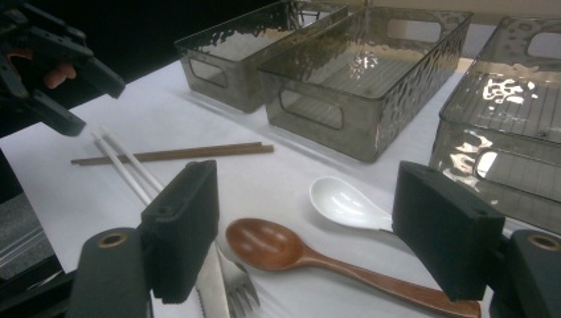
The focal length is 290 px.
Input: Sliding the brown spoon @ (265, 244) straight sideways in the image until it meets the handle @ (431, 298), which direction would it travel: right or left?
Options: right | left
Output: right
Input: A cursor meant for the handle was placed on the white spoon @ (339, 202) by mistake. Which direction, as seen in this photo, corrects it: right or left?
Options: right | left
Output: right
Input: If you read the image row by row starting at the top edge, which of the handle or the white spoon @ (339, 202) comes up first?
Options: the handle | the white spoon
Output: the white spoon
